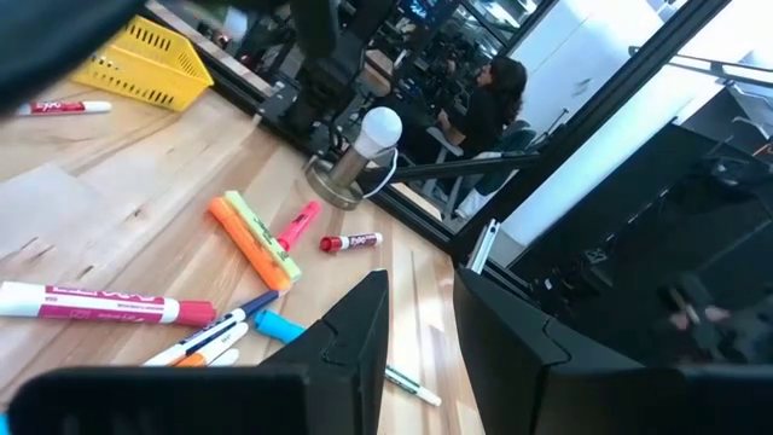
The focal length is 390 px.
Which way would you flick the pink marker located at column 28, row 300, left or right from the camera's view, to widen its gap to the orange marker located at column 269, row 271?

left

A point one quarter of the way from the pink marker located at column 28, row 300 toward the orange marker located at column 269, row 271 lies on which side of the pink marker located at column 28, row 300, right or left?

right

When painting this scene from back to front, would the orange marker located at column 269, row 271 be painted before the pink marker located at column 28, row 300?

yes

